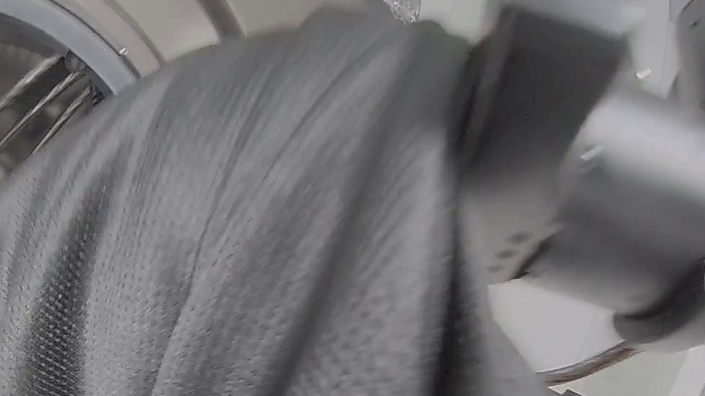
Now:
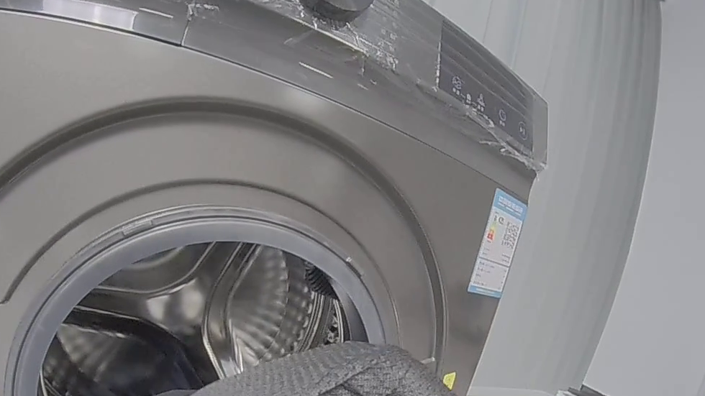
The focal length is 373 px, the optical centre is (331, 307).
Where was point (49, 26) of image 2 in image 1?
out of view
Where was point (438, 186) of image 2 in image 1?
out of view
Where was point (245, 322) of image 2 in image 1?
hidden
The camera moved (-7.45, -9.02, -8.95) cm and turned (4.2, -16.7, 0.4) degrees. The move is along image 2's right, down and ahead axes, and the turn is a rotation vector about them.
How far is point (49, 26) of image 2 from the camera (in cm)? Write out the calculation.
In image 1: out of view, so can't triangulate
Estimated depth ~ 14.3 cm
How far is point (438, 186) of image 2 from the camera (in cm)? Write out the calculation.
In image 1: out of view, so can't triangulate
Estimated depth ~ 30.8 cm
